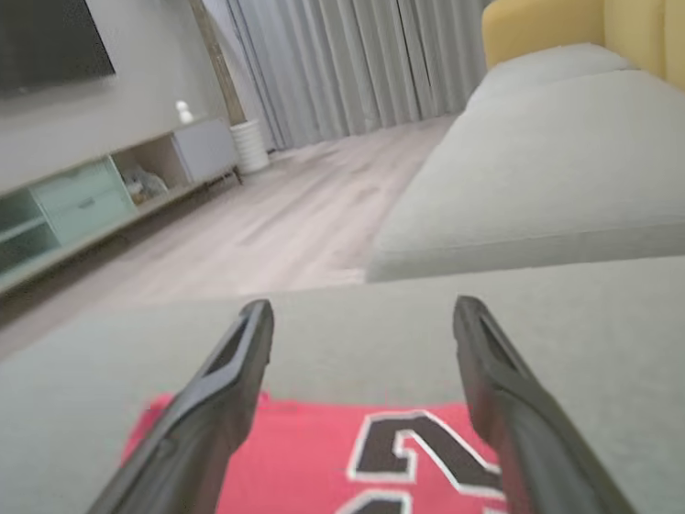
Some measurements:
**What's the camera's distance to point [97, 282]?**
~203.6 centimeters

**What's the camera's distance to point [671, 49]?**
~114.9 centimeters

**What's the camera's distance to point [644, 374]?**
~23.6 centimeters

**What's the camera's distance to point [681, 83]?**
~107.4 centimeters

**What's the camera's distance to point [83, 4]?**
~251.9 centimeters

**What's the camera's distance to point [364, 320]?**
~37.3 centimeters

